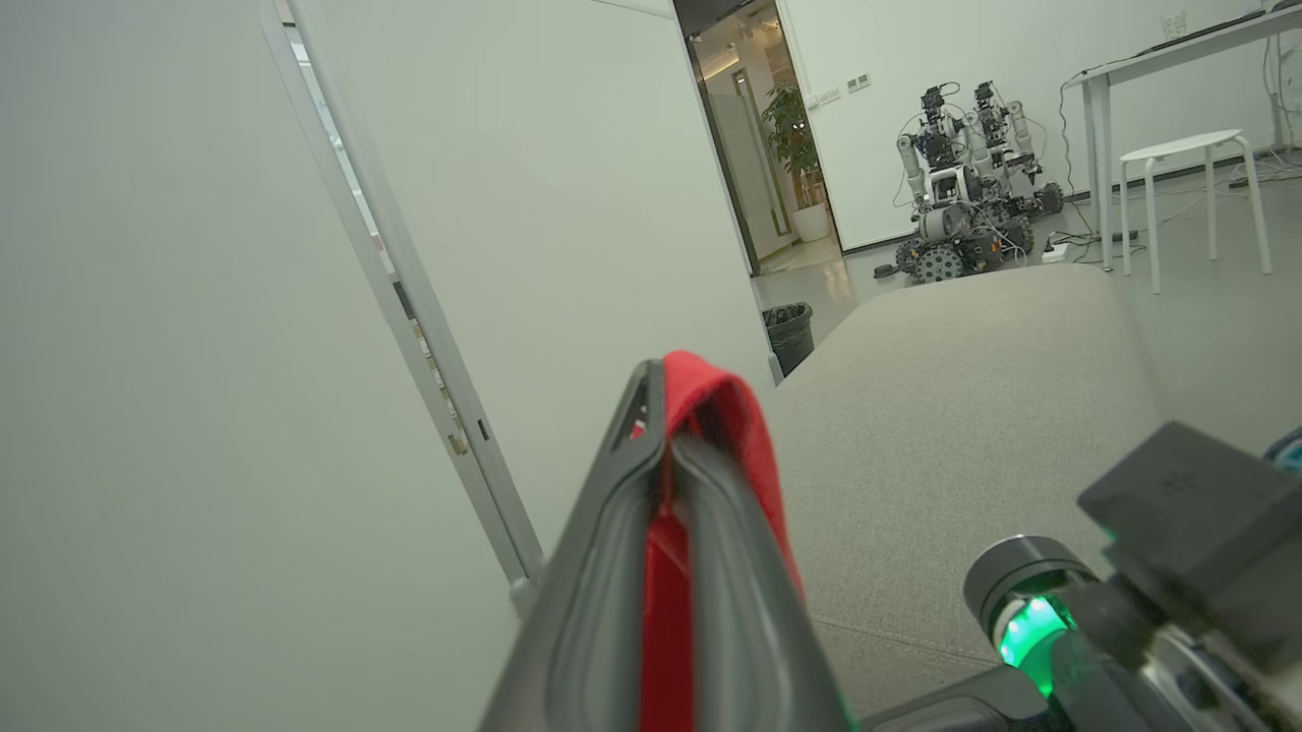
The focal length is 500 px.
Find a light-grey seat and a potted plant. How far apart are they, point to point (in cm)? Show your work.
Light-grey seat: at (969, 400), depth ≈ 61.0 cm
Potted plant: at (784, 115), depth ≈ 433.0 cm
Gap across the image ≈ 225.9 cm
Depth gap = 433.0 - 61.0 = 372.0 cm
Total distance = √(gap across the image² + depth gap²) = √(225.9² + 372.0²) = 435.2 cm
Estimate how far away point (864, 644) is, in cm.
39.7
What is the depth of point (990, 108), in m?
3.155
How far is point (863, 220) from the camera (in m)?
4.075
